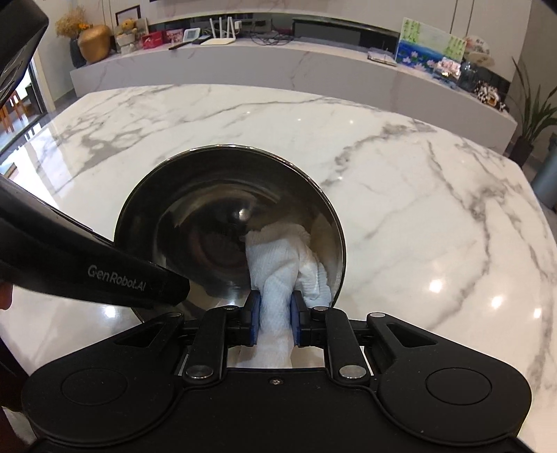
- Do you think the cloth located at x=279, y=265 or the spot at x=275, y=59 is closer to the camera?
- the cloth located at x=279, y=265
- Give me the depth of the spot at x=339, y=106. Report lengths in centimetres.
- 41.5 centimetres
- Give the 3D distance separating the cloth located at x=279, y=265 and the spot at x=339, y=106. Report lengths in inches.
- 15.1 inches
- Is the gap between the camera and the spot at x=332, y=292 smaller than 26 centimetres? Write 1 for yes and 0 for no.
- 1
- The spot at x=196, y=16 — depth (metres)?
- 1.211 metres
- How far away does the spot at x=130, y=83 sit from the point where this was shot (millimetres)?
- 1454 millimetres
